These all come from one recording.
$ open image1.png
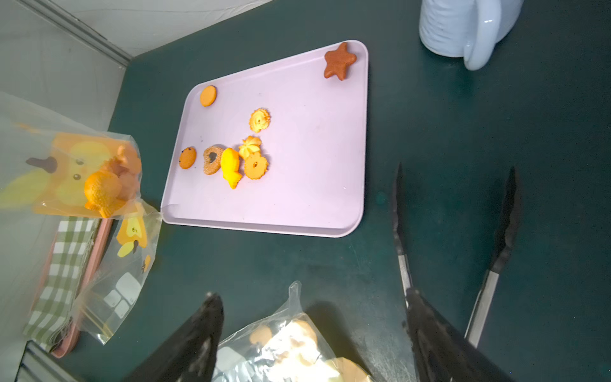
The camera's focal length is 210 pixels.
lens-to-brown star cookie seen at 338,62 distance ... 0.32 metres
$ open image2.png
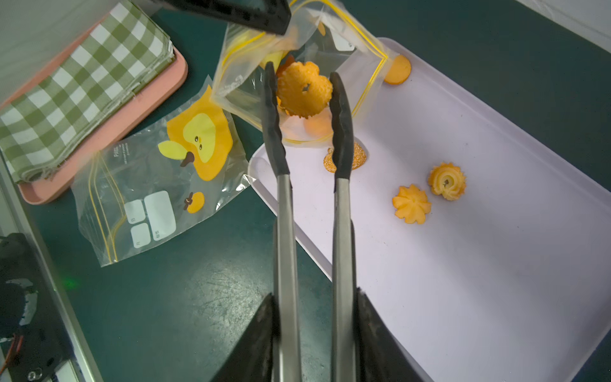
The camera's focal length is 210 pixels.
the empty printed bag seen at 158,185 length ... 0.26 metres
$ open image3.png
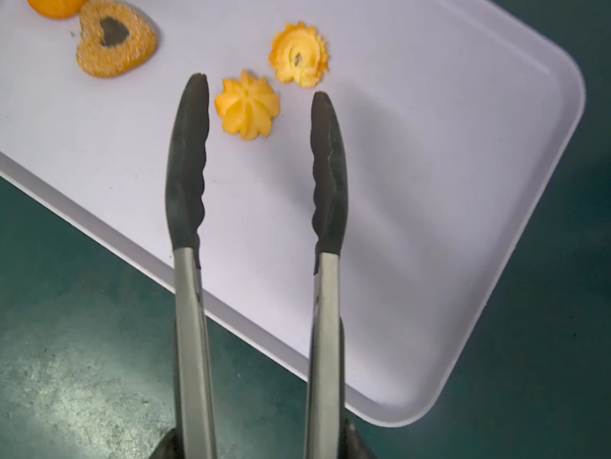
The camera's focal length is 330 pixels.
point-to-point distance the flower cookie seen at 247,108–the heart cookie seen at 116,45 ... 0.10 metres
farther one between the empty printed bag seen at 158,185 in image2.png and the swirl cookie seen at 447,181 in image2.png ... The empty printed bag
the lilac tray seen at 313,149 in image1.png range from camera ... 0.31 metres
